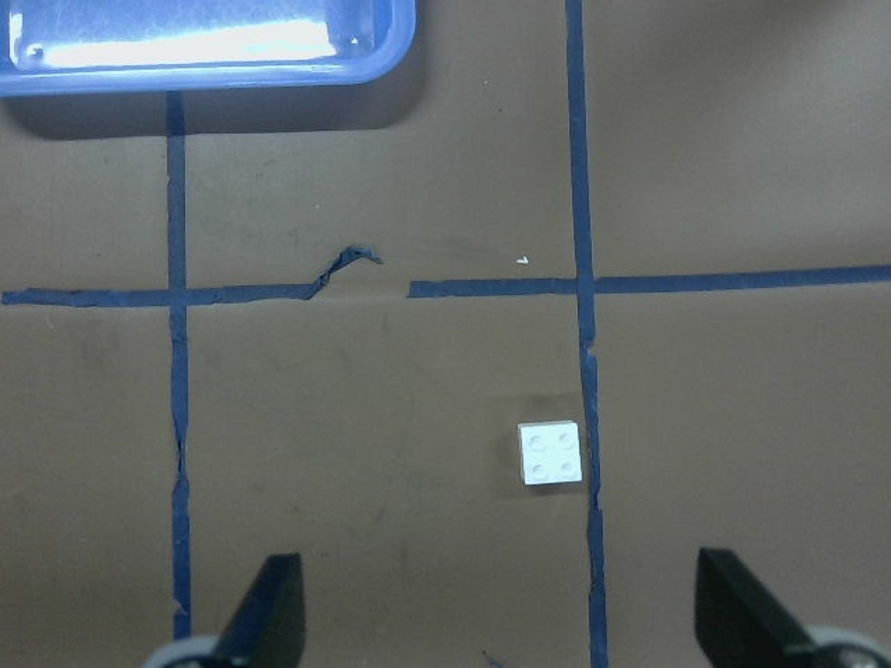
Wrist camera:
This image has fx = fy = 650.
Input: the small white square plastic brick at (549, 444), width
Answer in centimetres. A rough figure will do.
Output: 3 centimetres or so.
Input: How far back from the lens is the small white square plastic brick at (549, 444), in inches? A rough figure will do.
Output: About 14 inches from the camera.
